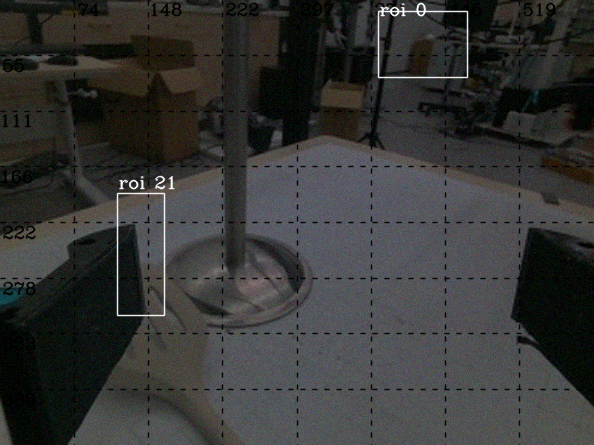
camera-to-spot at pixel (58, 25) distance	2039 millimeters
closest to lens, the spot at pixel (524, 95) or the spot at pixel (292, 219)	the spot at pixel (292, 219)
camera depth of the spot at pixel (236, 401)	266 millimeters
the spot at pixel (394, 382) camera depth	292 millimeters
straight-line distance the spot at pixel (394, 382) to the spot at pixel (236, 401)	113 millimeters
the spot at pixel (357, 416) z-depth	264 millimeters
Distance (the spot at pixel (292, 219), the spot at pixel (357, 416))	282 millimeters
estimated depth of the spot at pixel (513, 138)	3472 millimeters
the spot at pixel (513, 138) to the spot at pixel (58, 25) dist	3422 millimeters
